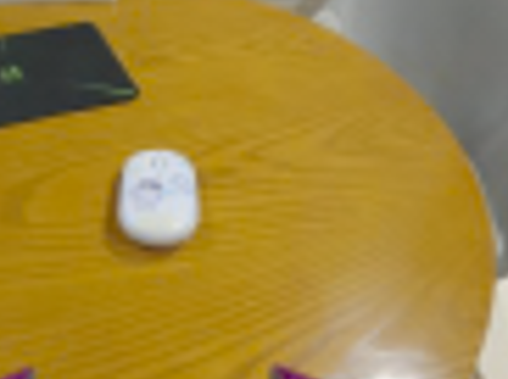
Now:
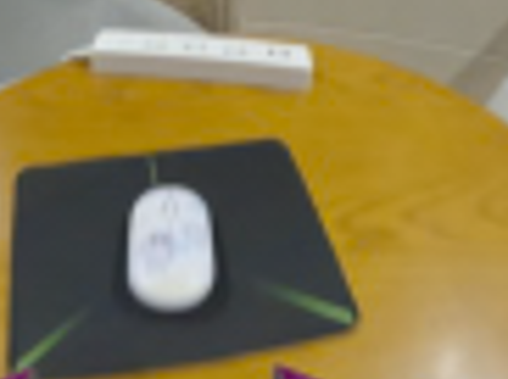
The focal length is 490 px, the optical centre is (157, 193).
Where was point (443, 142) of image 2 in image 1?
[219, 18]
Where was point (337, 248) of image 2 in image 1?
[126, 66]
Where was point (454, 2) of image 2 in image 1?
out of view
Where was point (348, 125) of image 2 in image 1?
[143, 14]
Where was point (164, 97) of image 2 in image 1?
[14, 13]
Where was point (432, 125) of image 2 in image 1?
[212, 11]
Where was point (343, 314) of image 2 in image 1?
[127, 92]
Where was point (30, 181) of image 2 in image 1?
out of view
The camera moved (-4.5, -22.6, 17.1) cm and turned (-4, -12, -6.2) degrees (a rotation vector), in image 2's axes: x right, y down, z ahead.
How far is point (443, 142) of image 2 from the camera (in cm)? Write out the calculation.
Match in image 1: (219, 18)
Lens distortion: too large to triangulate
Estimated depth ≈ 44.8 cm
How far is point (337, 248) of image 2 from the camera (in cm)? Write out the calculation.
Match in image 1: (126, 66)
Lens distortion: too large to triangulate
Estimated depth ≈ 36.7 cm
